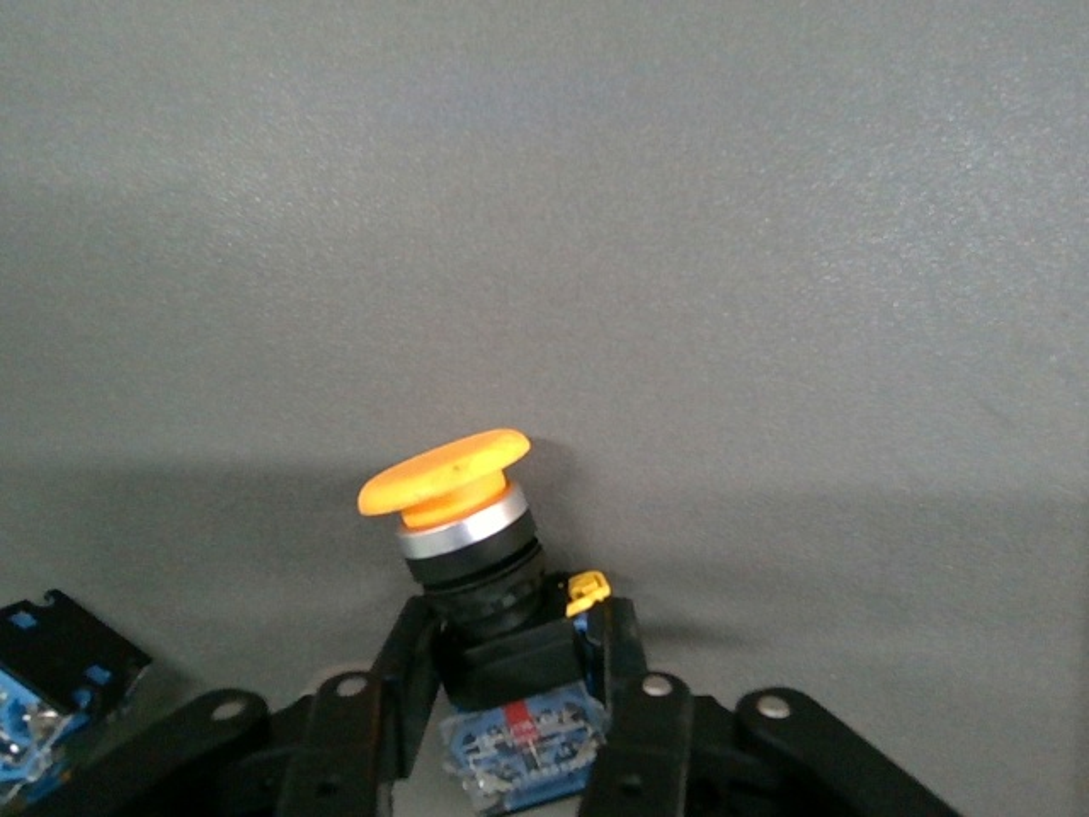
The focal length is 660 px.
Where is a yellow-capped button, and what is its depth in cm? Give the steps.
Pixel: (439, 485)
Endpoints: (365, 515), (523, 455)
Span in pixels = sqrt((523 - 365)^2 + (515 - 455)^2) = 169 px
True span: about 3.8 cm
Depth = focal length * true span / span in pixels = 660 * 3.8 / 169 = 14.8 cm
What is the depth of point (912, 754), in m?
0.167
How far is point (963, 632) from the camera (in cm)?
16.4
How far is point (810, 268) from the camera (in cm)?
15.9
